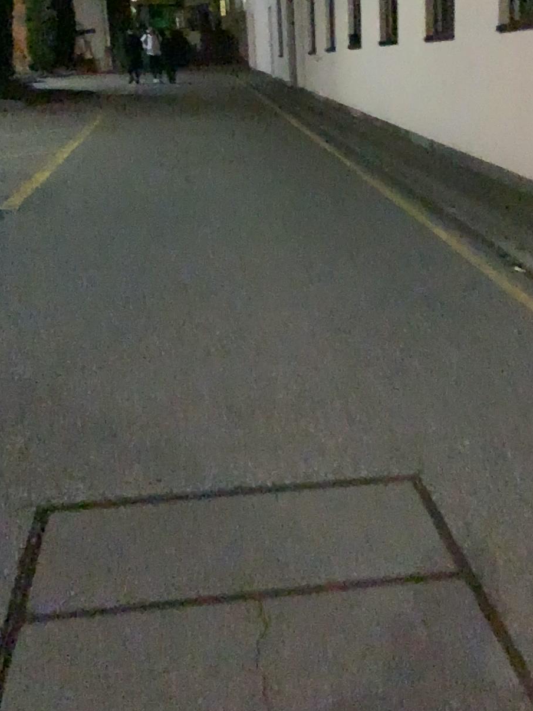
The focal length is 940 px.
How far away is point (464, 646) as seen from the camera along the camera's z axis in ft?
7.30

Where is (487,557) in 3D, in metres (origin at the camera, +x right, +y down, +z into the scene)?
(0.60, 0.55, 2.57)

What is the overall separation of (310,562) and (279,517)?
0.25 metres

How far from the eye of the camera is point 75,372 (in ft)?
13.2

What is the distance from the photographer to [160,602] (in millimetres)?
2443

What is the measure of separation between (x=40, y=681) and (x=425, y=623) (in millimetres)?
898

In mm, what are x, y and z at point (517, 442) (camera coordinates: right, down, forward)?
(870, 301, 3245)

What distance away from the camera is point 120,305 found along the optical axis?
4.91 metres

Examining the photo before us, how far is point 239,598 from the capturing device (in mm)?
2449

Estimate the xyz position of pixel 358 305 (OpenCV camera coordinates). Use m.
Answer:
(0.48, -0.26, 4.81)

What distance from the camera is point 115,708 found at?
2.08m

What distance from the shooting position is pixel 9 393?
3.80 metres

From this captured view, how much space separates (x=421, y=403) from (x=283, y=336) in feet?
3.18

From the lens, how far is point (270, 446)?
3.29 metres

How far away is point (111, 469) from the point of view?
3.16 metres
